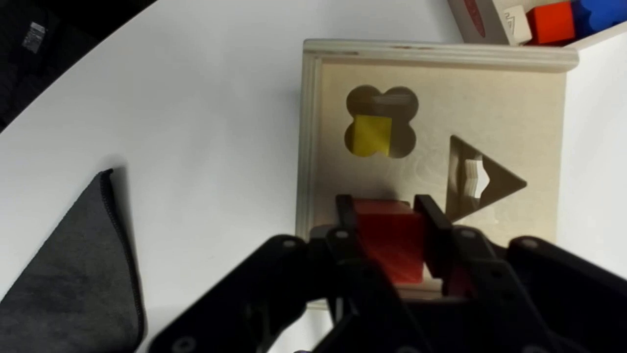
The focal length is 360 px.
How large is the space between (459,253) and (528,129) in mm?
109

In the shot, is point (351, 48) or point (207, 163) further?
point (207, 163)

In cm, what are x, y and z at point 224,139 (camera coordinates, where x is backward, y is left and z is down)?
(-32.6, 8.3, -3.5)

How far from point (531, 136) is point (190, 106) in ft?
0.879

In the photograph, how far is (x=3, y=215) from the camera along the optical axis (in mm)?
330

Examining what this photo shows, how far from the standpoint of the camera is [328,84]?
0.186m

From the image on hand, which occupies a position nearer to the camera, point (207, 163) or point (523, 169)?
point (523, 169)

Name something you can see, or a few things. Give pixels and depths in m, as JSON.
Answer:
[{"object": "yellow block", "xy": [373, 133], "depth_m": 0.188}, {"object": "red block", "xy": [395, 245], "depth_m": 0.144}]

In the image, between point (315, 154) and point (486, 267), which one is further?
point (315, 154)

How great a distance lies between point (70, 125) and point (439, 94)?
1.048ft

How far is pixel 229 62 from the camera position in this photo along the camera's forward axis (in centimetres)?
32.4

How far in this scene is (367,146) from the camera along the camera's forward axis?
189 mm

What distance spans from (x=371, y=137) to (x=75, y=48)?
1.167 metres

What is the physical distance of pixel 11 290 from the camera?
322mm

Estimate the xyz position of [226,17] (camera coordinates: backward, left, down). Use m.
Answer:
(-0.323, 0.081, -0.144)

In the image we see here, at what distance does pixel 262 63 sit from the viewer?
0.324m

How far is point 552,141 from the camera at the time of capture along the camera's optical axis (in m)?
0.186

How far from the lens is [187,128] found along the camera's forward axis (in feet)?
1.069
